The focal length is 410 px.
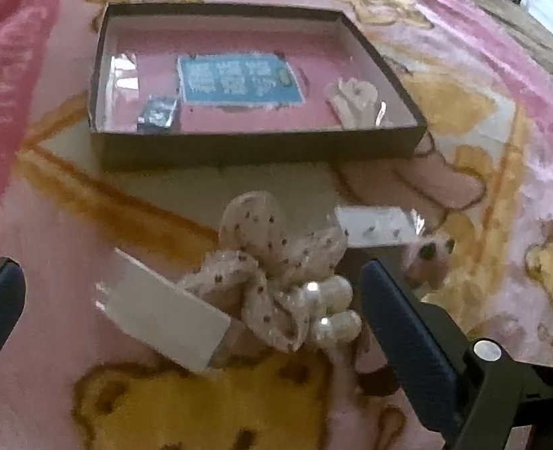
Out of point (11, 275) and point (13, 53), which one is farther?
point (13, 53)

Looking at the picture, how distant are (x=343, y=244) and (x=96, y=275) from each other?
16.5 centimetres

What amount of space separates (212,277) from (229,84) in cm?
22.8

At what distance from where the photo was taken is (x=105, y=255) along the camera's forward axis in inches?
10.33

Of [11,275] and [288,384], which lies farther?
[288,384]

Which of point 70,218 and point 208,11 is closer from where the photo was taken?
point 70,218

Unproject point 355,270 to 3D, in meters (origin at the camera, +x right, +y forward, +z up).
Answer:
(0.056, 0.285, -0.033)

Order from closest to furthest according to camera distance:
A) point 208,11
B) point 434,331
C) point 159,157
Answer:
point 434,331 → point 159,157 → point 208,11

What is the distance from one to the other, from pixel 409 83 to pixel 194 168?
0.310 meters

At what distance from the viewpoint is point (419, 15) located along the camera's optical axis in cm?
61.6

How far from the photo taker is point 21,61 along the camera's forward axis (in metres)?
0.352

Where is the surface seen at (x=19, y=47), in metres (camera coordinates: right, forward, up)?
(-0.283, 0.362, 0.192)

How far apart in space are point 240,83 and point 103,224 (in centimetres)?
20.5

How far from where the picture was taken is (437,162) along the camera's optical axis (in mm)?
400

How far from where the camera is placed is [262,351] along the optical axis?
24.9cm

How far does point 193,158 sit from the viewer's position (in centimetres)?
31.4

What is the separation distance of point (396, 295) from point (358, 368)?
0.536ft

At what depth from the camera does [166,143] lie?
294mm

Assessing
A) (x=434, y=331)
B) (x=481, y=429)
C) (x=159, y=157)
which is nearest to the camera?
(x=481, y=429)

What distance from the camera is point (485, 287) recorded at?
314 millimetres

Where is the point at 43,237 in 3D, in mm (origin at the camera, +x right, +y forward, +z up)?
(-162, 257, -13)

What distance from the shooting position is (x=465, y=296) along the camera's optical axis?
0.286 meters

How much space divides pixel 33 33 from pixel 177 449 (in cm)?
45.5
